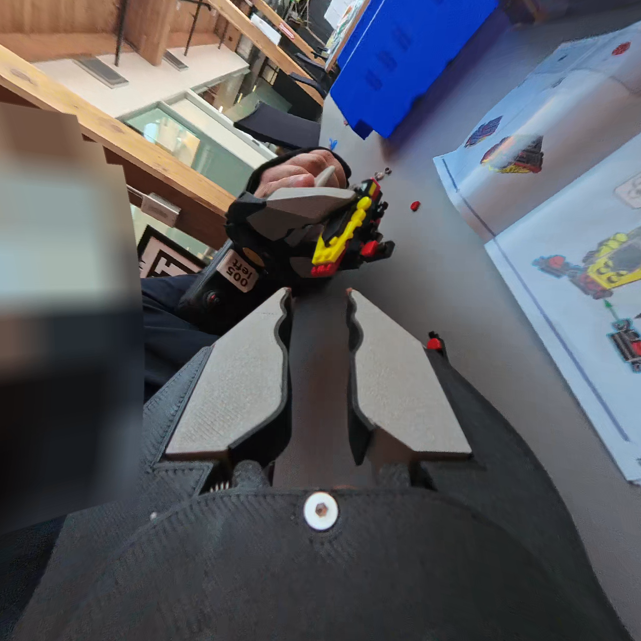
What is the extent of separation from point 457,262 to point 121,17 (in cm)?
568.3

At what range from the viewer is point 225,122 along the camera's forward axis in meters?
4.769

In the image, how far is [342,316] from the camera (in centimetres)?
29.2

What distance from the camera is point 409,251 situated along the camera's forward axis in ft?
0.792

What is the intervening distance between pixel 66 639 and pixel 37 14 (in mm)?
5147

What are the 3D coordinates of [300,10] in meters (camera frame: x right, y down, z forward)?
(-0.358, -5.432, 4.846)

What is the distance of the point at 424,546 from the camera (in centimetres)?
4.6

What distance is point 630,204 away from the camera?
0.390 ft

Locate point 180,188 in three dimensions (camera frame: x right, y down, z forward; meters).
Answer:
(-0.501, -0.475, 0.995)

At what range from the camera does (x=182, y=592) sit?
0.135 feet

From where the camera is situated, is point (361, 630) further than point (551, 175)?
No

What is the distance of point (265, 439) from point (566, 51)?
0.292 meters

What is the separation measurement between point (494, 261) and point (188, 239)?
13.157ft

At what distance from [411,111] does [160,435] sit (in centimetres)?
47.1

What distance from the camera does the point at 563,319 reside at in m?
0.121

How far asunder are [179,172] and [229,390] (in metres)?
1.219

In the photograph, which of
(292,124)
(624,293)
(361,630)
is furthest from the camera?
(292,124)

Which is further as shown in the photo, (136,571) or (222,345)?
(222,345)

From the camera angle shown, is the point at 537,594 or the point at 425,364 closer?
the point at 537,594

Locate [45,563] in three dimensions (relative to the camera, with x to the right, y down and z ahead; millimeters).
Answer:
(-224, 197, 231)

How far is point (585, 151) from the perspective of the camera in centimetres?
14.1

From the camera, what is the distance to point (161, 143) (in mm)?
3921

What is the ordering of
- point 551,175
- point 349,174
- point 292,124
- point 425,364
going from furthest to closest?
point 292,124 → point 349,174 → point 551,175 → point 425,364
